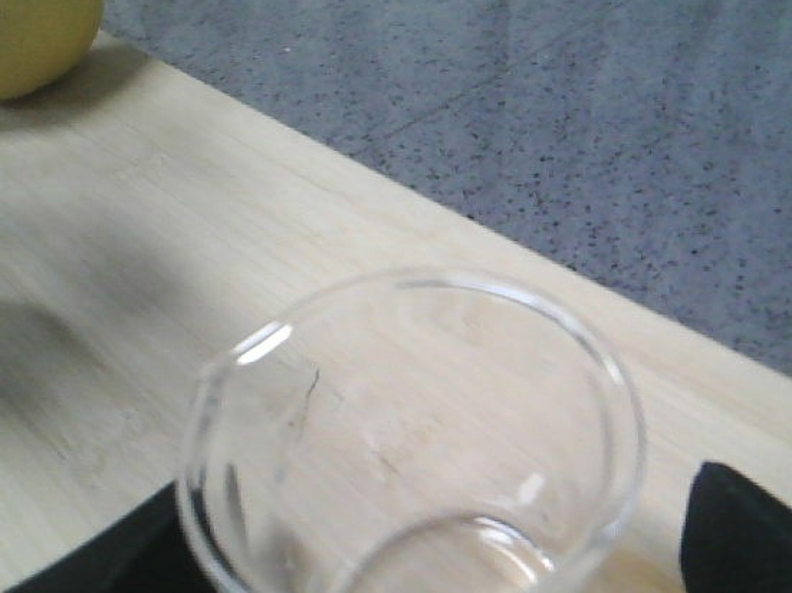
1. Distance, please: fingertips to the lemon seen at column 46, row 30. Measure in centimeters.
About 23.7 centimeters straight-line.
